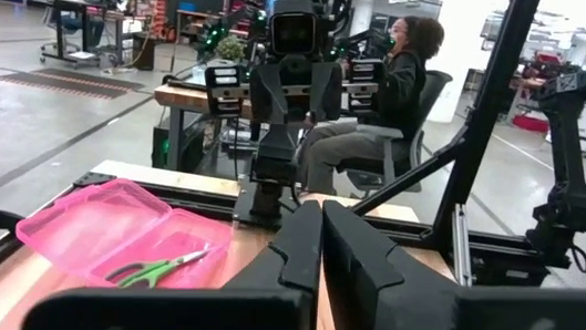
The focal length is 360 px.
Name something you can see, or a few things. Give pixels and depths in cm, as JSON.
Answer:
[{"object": "pink case", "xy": [103, 229], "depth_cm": 57.1}]

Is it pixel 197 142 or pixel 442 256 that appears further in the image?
pixel 197 142

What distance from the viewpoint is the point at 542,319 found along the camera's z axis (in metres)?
0.04

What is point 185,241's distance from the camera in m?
0.62

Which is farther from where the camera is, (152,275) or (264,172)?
(264,172)

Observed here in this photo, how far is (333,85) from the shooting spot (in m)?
0.36

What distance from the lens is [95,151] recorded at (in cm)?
290.3

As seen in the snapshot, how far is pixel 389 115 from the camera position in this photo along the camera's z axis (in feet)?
5.54

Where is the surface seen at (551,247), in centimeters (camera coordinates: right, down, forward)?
(53.5, 17.1, 74.0)

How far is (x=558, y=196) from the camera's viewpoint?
715 mm

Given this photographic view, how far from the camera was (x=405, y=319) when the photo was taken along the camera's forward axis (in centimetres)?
5.0

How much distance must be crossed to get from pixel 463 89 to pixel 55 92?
5261 millimetres

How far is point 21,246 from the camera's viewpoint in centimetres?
54.7

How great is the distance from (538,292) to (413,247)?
2.447 ft

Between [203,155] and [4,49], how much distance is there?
4814mm

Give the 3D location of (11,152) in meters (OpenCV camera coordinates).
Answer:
(-2.105, -0.096, 2.655)

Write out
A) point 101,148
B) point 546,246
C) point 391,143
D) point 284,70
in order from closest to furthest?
point 284,70, point 546,246, point 391,143, point 101,148

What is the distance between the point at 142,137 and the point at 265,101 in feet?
10.61
